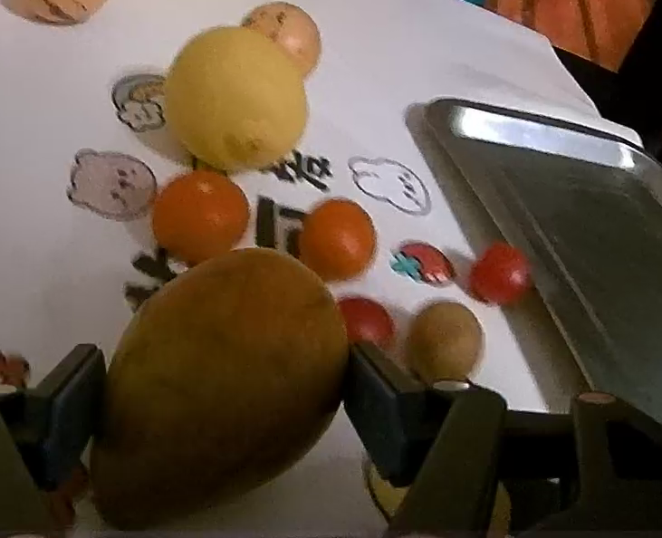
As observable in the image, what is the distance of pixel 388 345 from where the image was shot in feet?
0.696

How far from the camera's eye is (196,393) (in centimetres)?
12.0

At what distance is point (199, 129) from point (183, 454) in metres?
0.150

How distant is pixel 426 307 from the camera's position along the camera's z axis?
22.3cm

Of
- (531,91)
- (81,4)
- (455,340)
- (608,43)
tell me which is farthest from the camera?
(608,43)

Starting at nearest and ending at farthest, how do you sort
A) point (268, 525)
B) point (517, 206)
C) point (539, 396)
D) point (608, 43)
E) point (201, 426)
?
1. point (201, 426)
2. point (268, 525)
3. point (539, 396)
4. point (517, 206)
5. point (608, 43)

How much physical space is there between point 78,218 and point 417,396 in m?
0.149

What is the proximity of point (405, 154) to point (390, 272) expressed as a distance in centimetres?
10.1

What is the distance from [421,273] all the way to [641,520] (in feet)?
0.679

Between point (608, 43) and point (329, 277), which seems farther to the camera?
point (608, 43)

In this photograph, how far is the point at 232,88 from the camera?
9.31 inches

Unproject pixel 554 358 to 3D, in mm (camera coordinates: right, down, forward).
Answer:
(91, 37, 261)

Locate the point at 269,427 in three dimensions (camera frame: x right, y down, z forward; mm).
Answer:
(-11, 30, 124)

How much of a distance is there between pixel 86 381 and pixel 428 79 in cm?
36.3

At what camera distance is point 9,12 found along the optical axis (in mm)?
296

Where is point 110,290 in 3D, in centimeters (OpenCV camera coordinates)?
(-6.7, 0.7, 19.9)

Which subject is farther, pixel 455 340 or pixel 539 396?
pixel 539 396

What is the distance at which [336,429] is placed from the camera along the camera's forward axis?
19.6 cm

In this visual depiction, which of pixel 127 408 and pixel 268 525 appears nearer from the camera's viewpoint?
pixel 127 408

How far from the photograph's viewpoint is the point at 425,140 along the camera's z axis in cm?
36.2

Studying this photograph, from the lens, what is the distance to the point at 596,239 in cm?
34.8

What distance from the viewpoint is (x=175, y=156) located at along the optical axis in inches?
10.39

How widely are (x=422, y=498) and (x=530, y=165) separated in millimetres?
338
